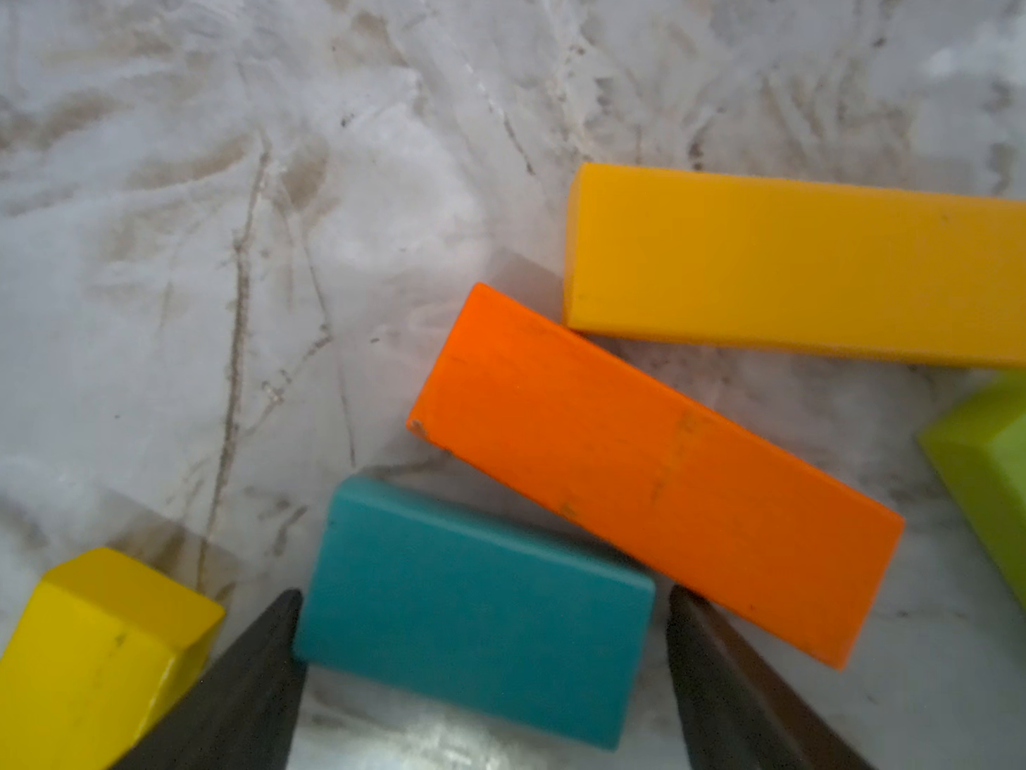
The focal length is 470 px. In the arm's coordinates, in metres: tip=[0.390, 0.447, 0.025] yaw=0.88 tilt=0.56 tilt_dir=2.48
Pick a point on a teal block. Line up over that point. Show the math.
Teal block: at (468, 621)
Going straight down, the gripper lands at: (494, 615)
Error right in the image ≈ -0.004 m
Error up in the image ≈ 0.005 m
Image right, in the arm's axes = (cos(yaw), sin(yaw)) = (cos(0.88), sin(0.88)) = (0.637, 0.771)
Image up, in the arm's axes = (-sin(yaw), cos(yaw)) = (-0.771, 0.637)
Move = error right × image right + error up × image up = -0.004 × (0.637, 0.771) + 0.005 × (-0.771, 0.637) = (-0.006, 0.000) m
Target = tip + move = (0.390, 0.447) + (-0.006, 0.000) = (0.384, 0.447) m
Length of the move = √((-0.006)² + 0.000²) = 0.006 m
Lined up already (within 0.02 m)? 0.006 < 0.02, so yes
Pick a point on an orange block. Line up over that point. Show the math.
Orange block: at (652, 474)
Going straight down, the gripper lands at: (494, 615)
Error right in the image ≈ 0.029 m
Error up in the image ≈ 0.028 m
Image right, in the arm's axes = (cos(yaw), sin(yaw)) = (cos(0.88), sin(0.88)) = (0.637, 0.771)
Image up, in the arm's axes = (-sin(yaw), cos(yaw)) = (-0.771, 0.637)
Move = error right × image right + error up × image up = 0.029 × (0.637, 0.771) + 0.028 × (-0.771, 0.637) = (-0.003, 0.040) m
Target = tip + move = (0.390, 0.447) + (-0.003, 0.040) = (0.387, 0.487) m
Length of the move = √((-0.003)² + 0.040²) = 0.040 m
Lined up already (within 0.02 m)? 0.040 ≥ 0.02, so no
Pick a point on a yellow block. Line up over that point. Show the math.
Yellow block: at (96, 656)
Going straight down, the gripper lands at: (494, 615)
Error right in the image ≈ -0.070 m
Error up in the image ≈ -0.002 m
Image right, in the arm's axes = (cos(yaw), sin(yaw)) = (cos(0.88), sin(0.88)) = (0.637, 0.771)
Image up, in the arm's axes = (-sin(yaw), cos(yaw)) = (-0.771, 0.637)
Move = error right × image right + error up × image up = -0.070 × (0.637, 0.771) + (-0.002) × (-0.771, 0.637) = (-0.043, -0.055) m
Target = tip + move = (0.390, 0.447) + (-0.043, -0.055) = (0.347, 0.392) m
Length of the move = √((-0.043)² + (-0.055)²) = 0.070 m
Lined up already (within 0.02 m)? 0.070 ≥ 0.02, so no
